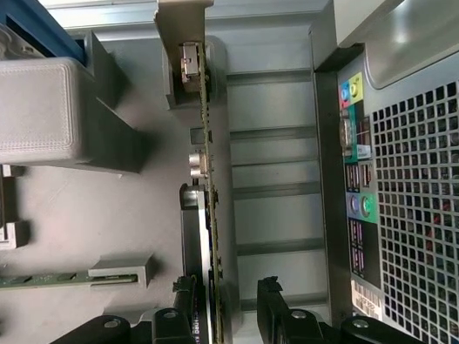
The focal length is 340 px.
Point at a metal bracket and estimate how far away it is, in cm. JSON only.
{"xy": [183, 3], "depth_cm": 11.6}
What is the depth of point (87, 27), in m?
0.24
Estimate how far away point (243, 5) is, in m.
0.24
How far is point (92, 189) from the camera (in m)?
0.24
